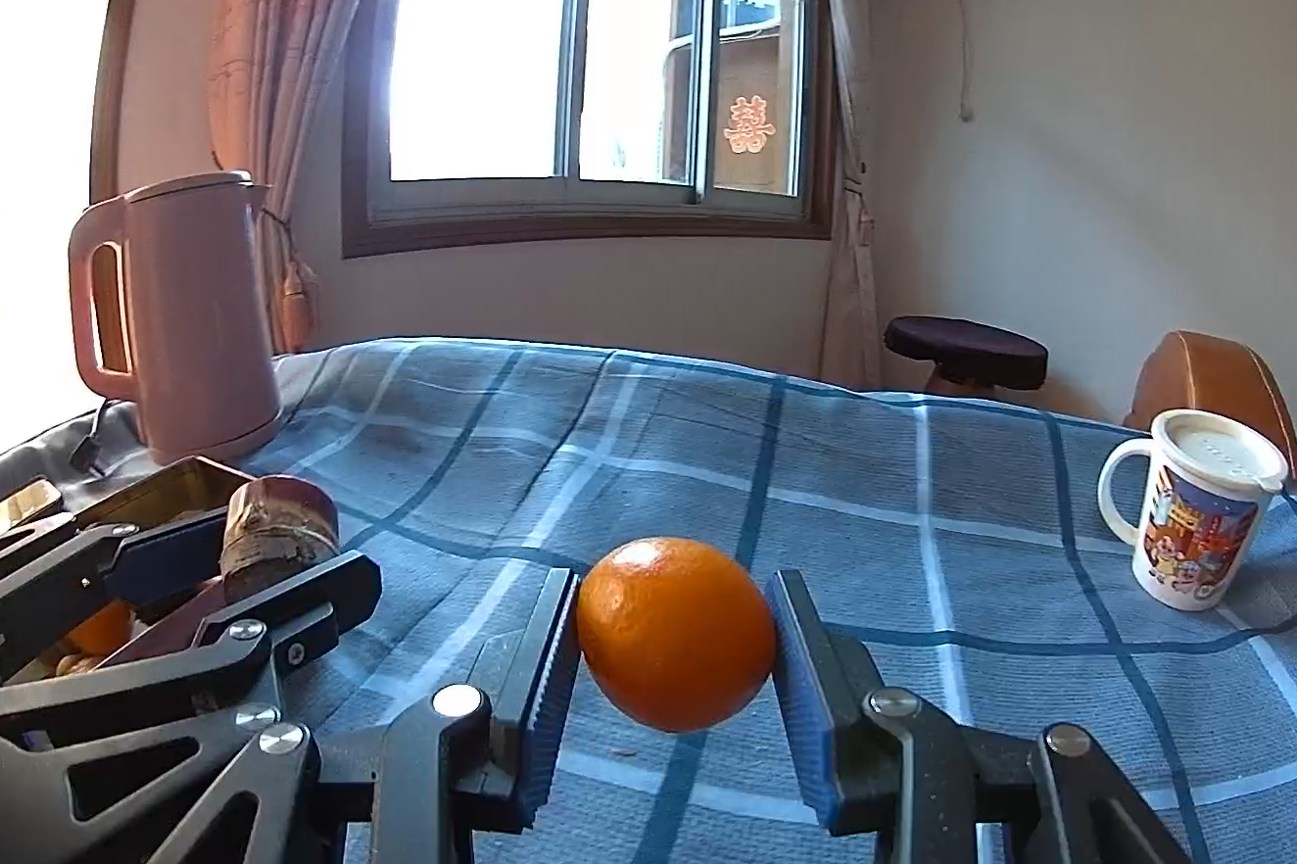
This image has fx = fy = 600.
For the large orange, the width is 3.3 centimetres.
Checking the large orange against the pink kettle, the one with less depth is the large orange.
